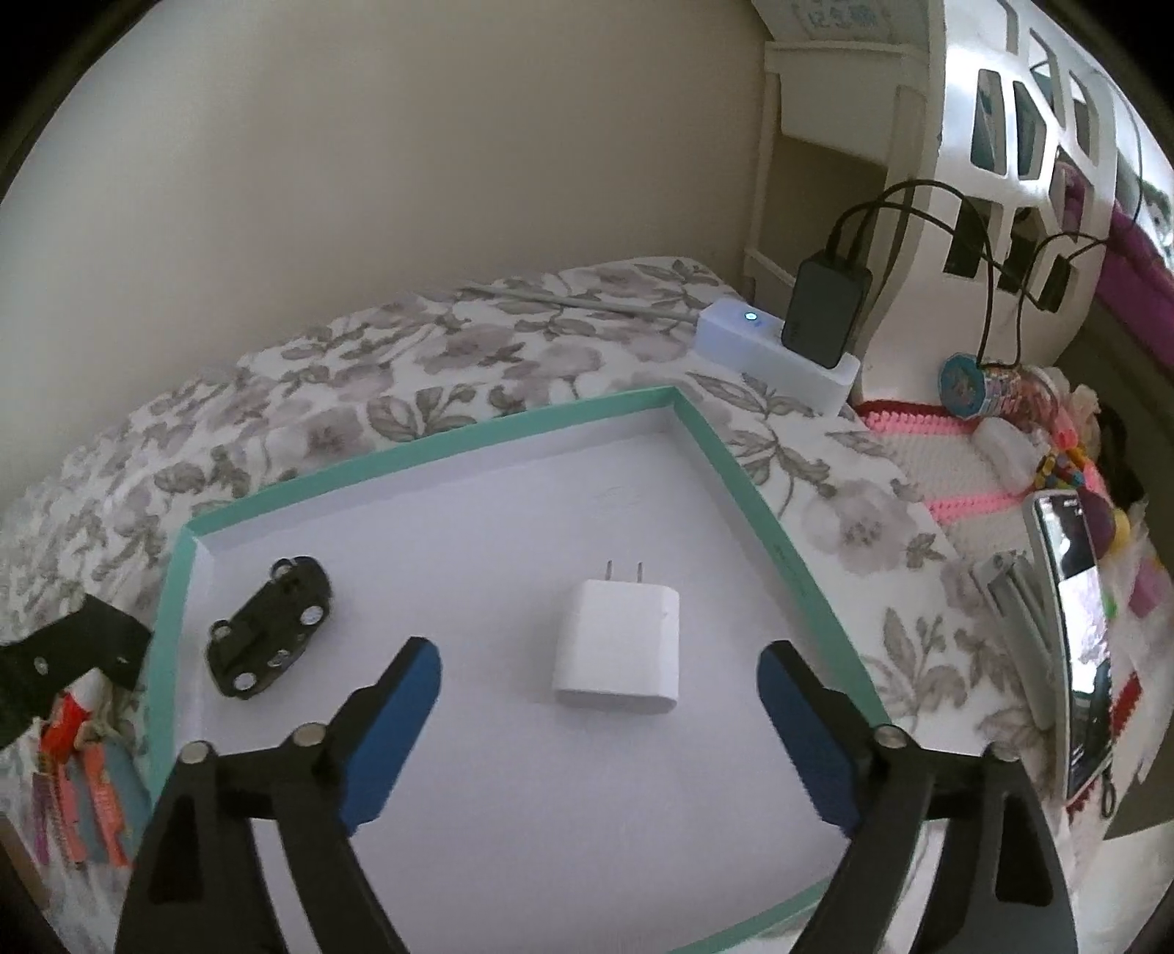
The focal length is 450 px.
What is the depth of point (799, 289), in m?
0.223
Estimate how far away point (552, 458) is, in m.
0.232
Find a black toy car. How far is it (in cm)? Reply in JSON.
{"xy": [258, 643], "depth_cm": 14.2}
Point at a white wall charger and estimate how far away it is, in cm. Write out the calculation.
Location: (621, 630)
Endpoints: (561, 630), (678, 642)
Apparent size = sqrt((678 - 561)^2 + (642 - 630)^2) = 118 px
Actual size ≈ 3.9 cm
Depth = focal length * actual size / apparent size = 450 * 3.9 / 118 = 14.9 cm
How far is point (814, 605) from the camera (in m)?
0.158
